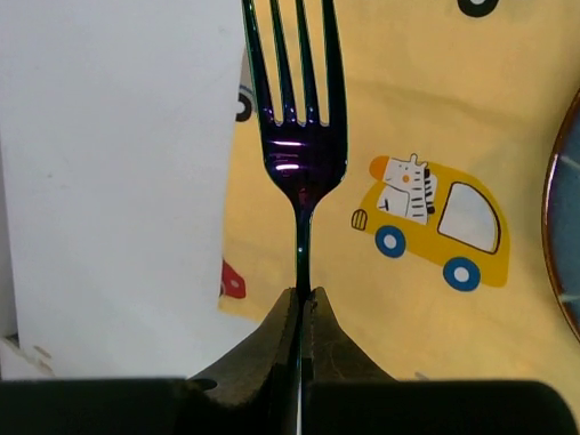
Find the distance between the shiny purple fork at pixel (298, 154) and the camera.
[1] 12.6cm
[2] 28.4cm
[3] 18.9cm

[1] 12.6cm

Find the distance between the point at (73, 121) and the camera.
[1] 62.8cm
[2] 106.8cm
[3] 21.7cm
[4] 36.9cm

[4] 36.9cm

Find the distance between the point at (238, 111) and the camera.
[1] 44.8cm
[2] 28.0cm

[2] 28.0cm

Find the distance between the point at (103, 280) and the camera.
[1] 40.5cm
[2] 64.7cm
[3] 25.3cm

[1] 40.5cm

Find the distance between the point at (420, 31) and the camera.
[1] 21.0cm
[2] 9.6cm
[3] 46.3cm
[4] 4.4cm

[1] 21.0cm

Find the distance between the point at (315, 403) and the camera.
[1] 6.8cm
[2] 3.2cm

[2] 3.2cm

The point at (90, 77) or the point at (234, 194): which one is farther away from the camera?
[1] the point at (234, 194)
[2] the point at (90, 77)

[2] the point at (90, 77)

What's the 3D distance the point at (420, 31) to the shiny purple fork at pixel (298, 154)?
[1] 6.8cm
[2] 12.4cm

[2] 12.4cm

